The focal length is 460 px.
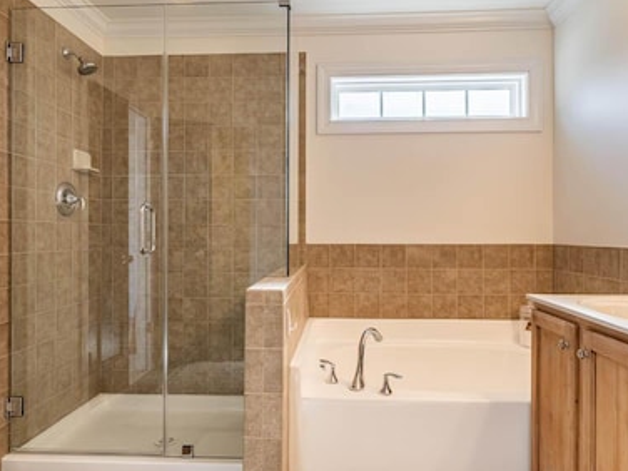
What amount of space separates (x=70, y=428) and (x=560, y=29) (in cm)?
348

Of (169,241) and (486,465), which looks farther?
(169,241)

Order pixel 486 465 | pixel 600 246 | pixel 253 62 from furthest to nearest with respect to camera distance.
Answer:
pixel 253 62, pixel 600 246, pixel 486 465

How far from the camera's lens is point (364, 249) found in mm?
2857

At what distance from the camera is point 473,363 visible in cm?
258

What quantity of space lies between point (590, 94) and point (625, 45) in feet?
1.08

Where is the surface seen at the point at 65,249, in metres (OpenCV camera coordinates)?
(-1.33, 0.08, 2.50)

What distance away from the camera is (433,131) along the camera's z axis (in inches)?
111

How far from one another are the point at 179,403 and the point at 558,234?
2.36 metres

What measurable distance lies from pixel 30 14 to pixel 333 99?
64.8 inches

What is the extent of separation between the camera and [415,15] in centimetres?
275

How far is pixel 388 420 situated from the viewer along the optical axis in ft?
6.20

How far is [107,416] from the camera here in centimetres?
253

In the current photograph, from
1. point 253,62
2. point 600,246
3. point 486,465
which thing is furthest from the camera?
point 253,62

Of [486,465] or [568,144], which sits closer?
[486,465]

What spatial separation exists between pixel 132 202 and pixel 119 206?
8cm

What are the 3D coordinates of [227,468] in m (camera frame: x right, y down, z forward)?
(-0.40, 1.08, 2.15)

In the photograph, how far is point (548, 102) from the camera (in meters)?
2.77

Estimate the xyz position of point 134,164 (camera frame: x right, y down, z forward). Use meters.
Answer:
(-1.00, -0.40, 2.58)

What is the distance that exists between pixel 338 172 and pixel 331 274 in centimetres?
63

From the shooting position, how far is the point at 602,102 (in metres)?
2.25

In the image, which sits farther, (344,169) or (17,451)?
(344,169)

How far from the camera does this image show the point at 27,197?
2279 millimetres
